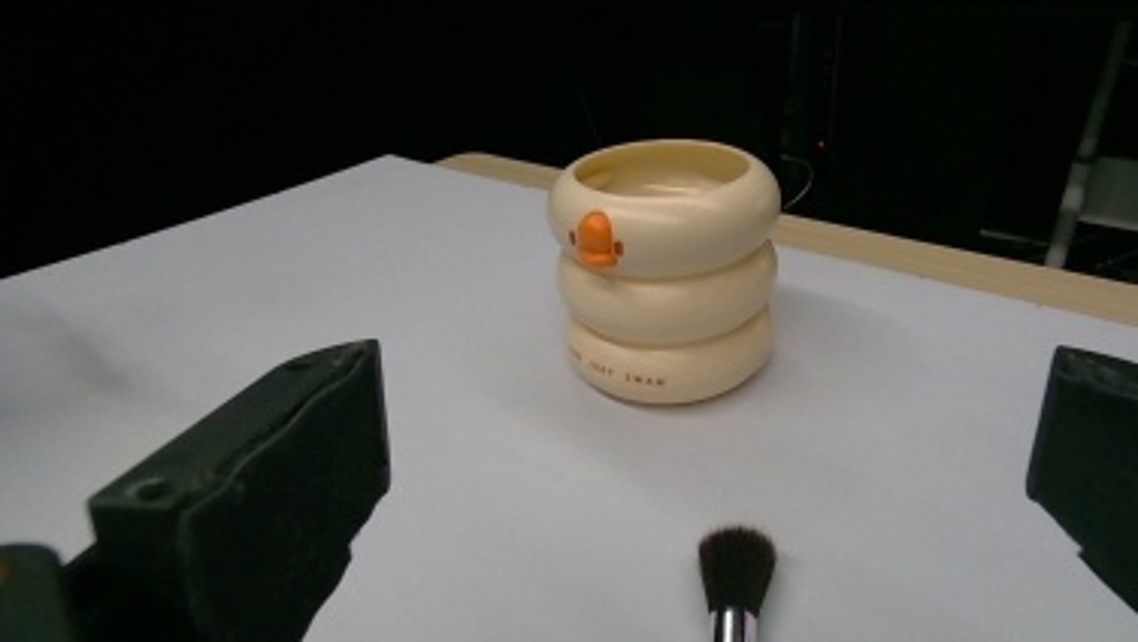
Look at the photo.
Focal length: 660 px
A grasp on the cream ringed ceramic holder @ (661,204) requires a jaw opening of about 9.6 cm.
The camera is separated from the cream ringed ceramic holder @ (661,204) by 25.7 cm.
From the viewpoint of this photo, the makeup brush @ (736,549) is 21.0 cm away.
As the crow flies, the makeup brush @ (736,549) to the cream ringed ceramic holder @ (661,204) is 12.9 cm.
